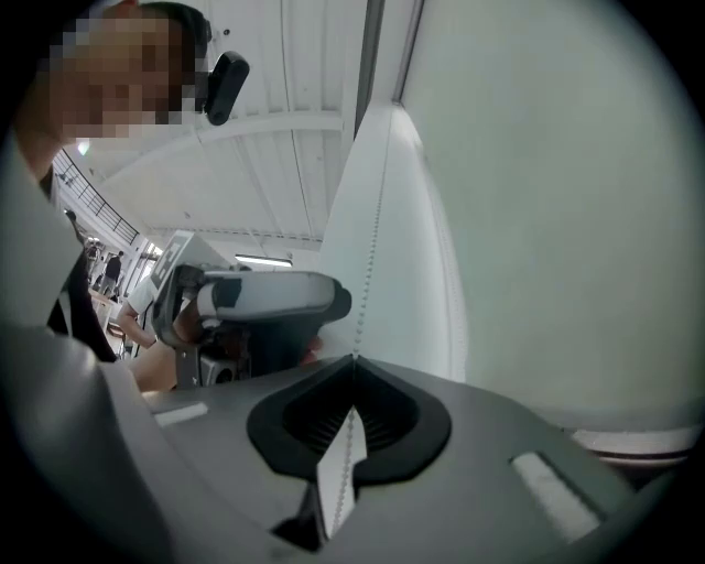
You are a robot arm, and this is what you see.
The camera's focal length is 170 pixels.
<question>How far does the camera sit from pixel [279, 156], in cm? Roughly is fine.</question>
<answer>About 140 centimeters</answer>
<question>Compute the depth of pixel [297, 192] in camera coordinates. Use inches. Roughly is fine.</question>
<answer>About 72 inches</answer>
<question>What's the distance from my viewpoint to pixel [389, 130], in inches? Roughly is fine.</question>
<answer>About 17 inches</answer>
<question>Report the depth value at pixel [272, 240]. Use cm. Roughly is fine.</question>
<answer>About 271 centimeters</answer>
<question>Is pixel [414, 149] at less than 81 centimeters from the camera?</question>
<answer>Yes</answer>
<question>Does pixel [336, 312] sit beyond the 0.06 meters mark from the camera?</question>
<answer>Yes</answer>
